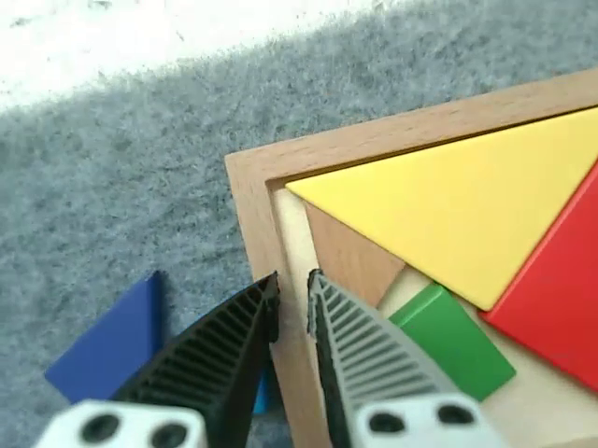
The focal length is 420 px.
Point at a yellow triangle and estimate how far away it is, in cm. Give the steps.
Pixel: (462, 209)
Opposite edges: (441, 145), (481, 307)
Size in the image = √((481 − 441)² + (307 − 145)²) = 167 px
True size ≈ 4.7 cm
Depth = focal length × true size ÷ size in the image = 420 × 4.7 ÷ 167 = 11.8 cm
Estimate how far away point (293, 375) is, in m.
0.129
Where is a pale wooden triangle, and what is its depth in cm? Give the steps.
Pixel: (353, 261)
Opposite edges: (328, 276), (356, 231)
Size in the image = √((356 − 328)² + (276 − 231)²) = 53 px
True size ≈ 1.6 cm
Depth = focal length × true size ÷ size in the image = 420 × 1.6 ÷ 53 = 12.7 cm
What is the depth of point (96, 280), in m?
0.135
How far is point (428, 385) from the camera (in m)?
0.082
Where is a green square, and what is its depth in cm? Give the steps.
Pixel: (433, 317)
Opposite edges: (412, 299), (499, 386)
Size in the image = √((499 − 412)² + (386 − 299)²) = 123 px
True size ≈ 3.5 cm
Depth = focal length × true size ÷ size in the image = 420 × 3.5 ÷ 123 = 12.0 cm
